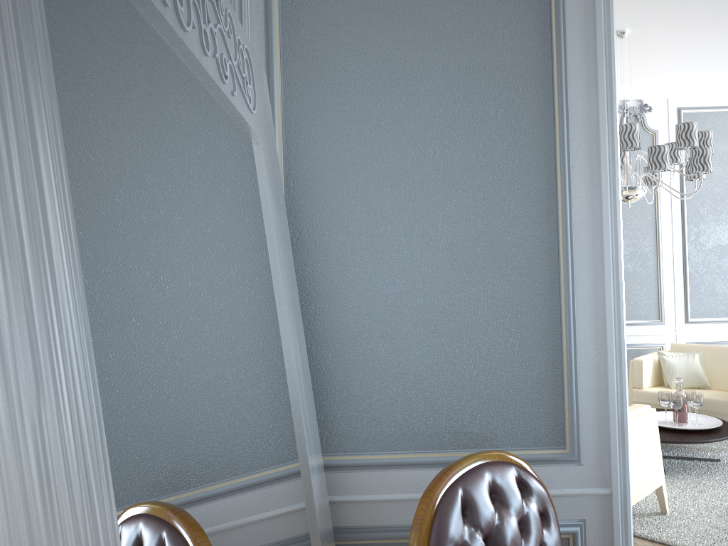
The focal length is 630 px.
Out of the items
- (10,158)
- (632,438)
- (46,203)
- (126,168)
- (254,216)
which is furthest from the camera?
(632,438)

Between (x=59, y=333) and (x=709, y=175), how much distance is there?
5942 millimetres

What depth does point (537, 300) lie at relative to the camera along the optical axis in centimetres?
171

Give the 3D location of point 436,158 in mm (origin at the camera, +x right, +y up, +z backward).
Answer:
(197, 283, -1720)

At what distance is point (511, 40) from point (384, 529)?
137cm

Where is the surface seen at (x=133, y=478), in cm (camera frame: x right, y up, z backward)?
(-17, -16, -47)

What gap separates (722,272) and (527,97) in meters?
4.50

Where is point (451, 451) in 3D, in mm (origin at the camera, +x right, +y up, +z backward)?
(238, -515, -1710)

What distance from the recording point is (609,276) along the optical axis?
5.60 feet

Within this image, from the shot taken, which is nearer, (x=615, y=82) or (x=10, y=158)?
(x=10, y=158)

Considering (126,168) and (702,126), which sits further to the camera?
(702,126)

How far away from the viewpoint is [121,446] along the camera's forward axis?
18.2 inches

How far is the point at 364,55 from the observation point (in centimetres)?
172

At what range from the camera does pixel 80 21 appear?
1.65 feet

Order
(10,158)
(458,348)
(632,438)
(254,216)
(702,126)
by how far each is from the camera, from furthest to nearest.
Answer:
(702,126) > (632,438) > (458,348) > (254,216) > (10,158)

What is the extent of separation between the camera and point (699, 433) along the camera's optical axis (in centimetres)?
379

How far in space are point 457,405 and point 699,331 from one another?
176 inches

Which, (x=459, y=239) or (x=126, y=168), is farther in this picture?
(x=459, y=239)

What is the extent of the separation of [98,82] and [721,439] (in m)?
4.08

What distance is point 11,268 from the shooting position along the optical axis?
12.8 inches

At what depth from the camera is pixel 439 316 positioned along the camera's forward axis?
1.71 m

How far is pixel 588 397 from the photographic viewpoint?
5.62 ft

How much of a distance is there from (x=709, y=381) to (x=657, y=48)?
97.9 inches
